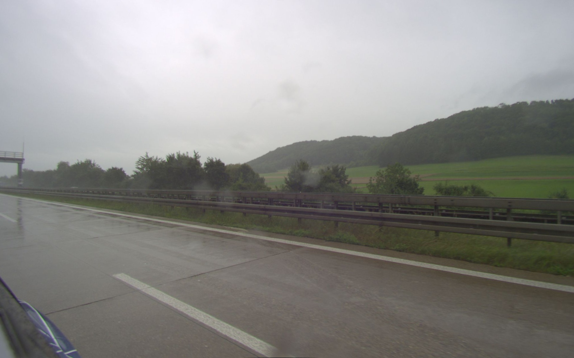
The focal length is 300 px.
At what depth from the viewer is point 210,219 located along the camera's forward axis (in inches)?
453

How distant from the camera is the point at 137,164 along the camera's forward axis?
67.6 meters

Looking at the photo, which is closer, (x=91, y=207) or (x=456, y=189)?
(x=91, y=207)

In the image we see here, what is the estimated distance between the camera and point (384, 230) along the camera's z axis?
719 cm

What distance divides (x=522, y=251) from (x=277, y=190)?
38.0 m

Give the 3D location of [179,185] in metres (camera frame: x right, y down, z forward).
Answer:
(-20.77, 1.50, 60.24)

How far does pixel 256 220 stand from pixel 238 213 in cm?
78

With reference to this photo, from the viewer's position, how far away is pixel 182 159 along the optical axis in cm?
6265

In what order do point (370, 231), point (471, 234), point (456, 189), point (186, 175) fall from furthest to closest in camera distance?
point (186, 175), point (456, 189), point (370, 231), point (471, 234)

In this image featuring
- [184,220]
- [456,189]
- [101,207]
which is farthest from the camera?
[456,189]

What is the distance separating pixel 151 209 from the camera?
48.1 ft

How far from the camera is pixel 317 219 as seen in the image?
8.46m

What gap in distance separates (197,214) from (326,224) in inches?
263

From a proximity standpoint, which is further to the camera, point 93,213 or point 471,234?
point 93,213

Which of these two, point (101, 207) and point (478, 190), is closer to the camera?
point (101, 207)

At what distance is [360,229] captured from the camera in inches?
319

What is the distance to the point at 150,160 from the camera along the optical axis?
68.4 metres

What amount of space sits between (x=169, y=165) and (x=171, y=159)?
1.19m

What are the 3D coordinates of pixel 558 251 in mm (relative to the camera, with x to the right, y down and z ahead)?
(5389, 1394, 5822)

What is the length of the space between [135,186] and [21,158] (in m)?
23.5

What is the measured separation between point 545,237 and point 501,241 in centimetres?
65

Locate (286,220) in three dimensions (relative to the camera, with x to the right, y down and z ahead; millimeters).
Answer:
(115, 1259, 9190)

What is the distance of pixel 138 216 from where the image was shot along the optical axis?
49.0 ft
